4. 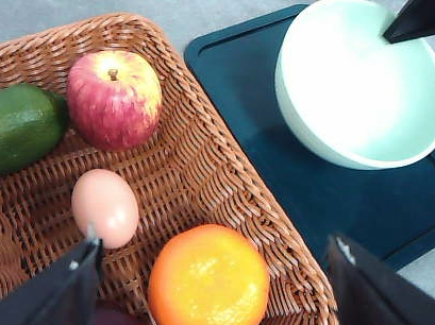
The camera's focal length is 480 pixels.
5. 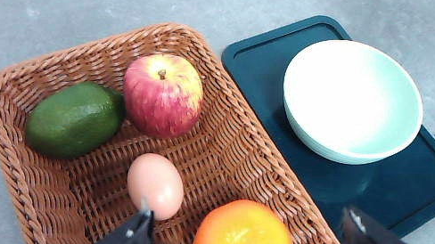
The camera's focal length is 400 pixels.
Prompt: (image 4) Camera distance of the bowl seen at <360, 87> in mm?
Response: 437 millimetres

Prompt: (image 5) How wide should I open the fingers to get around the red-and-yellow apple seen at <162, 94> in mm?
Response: 68 millimetres

